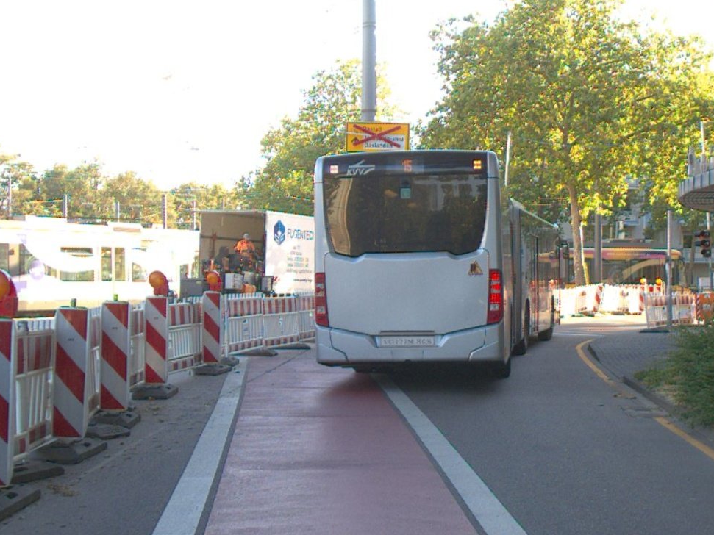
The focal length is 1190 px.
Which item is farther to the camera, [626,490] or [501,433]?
[501,433]

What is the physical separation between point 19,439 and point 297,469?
2.08 metres

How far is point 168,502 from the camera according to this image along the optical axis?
26.2 ft

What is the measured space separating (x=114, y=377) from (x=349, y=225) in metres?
4.41

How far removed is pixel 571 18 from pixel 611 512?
40951mm

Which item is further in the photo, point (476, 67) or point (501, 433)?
point (476, 67)

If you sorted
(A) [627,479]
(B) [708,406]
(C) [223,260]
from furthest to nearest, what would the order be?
(C) [223,260], (B) [708,406], (A) [627,479]

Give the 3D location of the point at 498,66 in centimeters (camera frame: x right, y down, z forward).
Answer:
(544, -734, 4528)

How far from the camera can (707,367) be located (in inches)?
453

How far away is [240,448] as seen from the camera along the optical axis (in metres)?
10.4

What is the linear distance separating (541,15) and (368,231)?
31209 millimetres

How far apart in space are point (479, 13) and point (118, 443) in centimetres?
4334

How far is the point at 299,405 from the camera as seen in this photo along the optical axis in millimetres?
13943

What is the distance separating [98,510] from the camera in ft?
25.4

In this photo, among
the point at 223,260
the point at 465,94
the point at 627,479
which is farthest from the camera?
the point at 465,94

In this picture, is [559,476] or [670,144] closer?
[559,476]

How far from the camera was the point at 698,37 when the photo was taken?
48.8 meters

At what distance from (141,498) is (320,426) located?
13.2ft

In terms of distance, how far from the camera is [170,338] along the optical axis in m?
14.7

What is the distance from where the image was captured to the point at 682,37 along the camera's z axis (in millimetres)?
49092

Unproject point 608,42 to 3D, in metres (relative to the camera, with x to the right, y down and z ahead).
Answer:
(10.09, -8.63, 47.24)

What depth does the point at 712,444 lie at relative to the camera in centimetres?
1090

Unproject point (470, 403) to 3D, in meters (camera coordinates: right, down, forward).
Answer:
(1.38, 1.57, 14.30)
